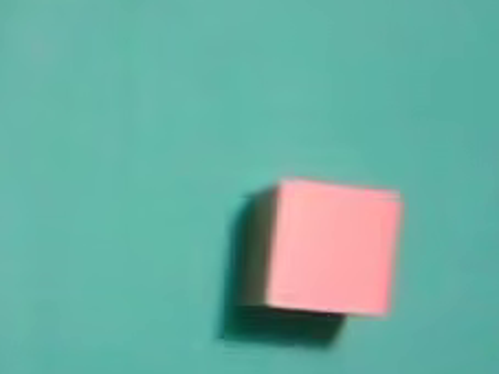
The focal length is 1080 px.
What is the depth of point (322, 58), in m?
0.309
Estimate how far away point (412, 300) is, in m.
0.309
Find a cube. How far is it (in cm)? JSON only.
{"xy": [324, 238], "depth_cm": 26.5}
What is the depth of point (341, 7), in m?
0.312
